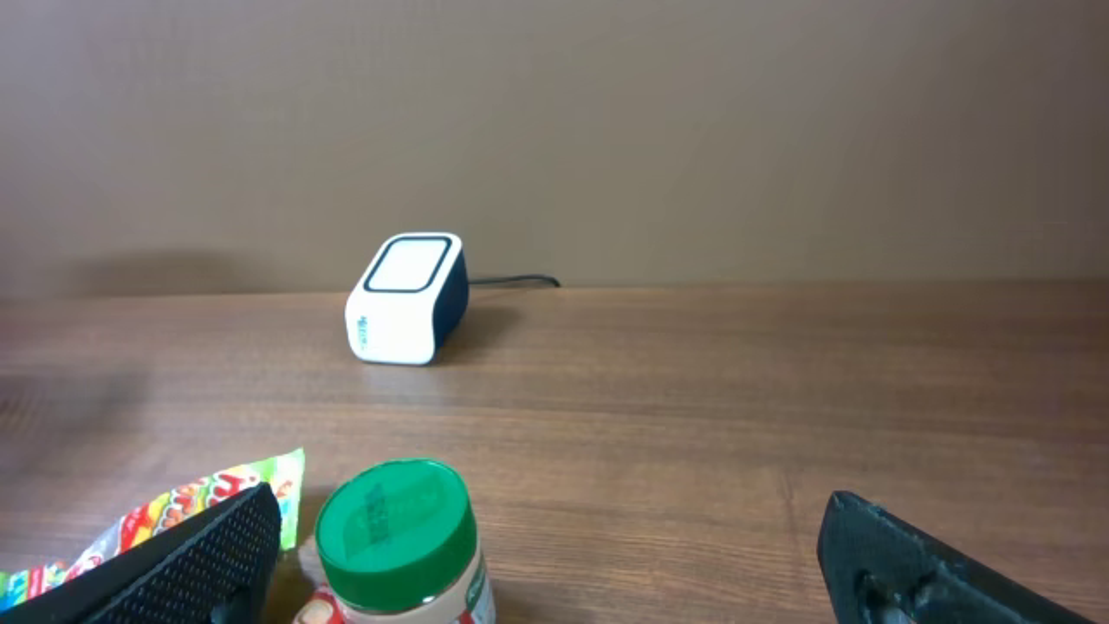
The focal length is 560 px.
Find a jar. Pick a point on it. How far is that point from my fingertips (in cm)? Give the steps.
Where the fingertips would meet: pixel (548, 516), depth ≈ 9.5 cm
Jar: pixel (399, 545), depth ≈ 22.0 cm
Forward = object depth - fingertip depth = 22.0 - 9.5 = 12.5 cm
Right of the fingertips ≈ -5.9 cm
Down from the fingertips ≈ 5.7 cm
Straight-line distance = √(forward² + right² + down²) = √(12.5² + (-5.9)² + 5.7²) = 15.0 cm
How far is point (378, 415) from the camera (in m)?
0.45
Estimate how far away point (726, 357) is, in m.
0.48
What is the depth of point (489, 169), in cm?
60.6
